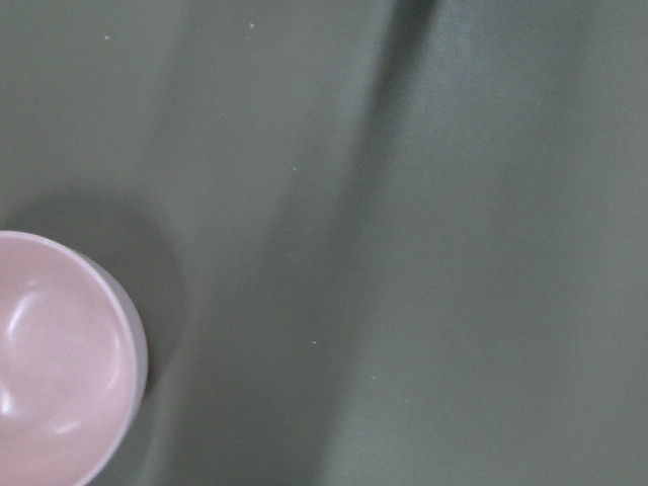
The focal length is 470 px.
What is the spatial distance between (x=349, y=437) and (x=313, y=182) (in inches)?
5.94

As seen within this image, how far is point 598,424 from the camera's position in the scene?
0.264 m

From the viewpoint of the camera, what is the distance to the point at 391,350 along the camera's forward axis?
0.272 meters

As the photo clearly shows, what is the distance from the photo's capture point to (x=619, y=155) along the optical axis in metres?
0.269

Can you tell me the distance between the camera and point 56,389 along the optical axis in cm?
27.2

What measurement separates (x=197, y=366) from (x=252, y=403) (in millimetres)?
39

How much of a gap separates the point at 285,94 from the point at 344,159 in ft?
0.176

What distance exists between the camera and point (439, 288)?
0.893ft

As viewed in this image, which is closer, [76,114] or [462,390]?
[462,390]

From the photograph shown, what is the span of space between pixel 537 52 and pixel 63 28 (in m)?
0.290

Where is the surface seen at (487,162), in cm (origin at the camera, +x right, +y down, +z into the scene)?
(9.5, -4.6, 27.3)

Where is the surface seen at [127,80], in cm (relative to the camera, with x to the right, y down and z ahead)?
(-12.2, -9.9, 28.9)

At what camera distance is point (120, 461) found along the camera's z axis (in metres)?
0.279

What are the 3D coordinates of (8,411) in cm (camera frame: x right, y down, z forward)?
(-18.2, 9.8, 26.7)

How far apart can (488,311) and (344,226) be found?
0.096 meters

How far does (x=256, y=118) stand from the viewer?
28.3 centimetres

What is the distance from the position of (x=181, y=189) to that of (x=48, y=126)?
9.5 cm

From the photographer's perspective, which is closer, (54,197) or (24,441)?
(24,441)

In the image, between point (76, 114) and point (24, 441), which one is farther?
point (76, 114)

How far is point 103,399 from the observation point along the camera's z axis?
0.270 metres

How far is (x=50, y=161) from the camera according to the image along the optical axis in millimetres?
290
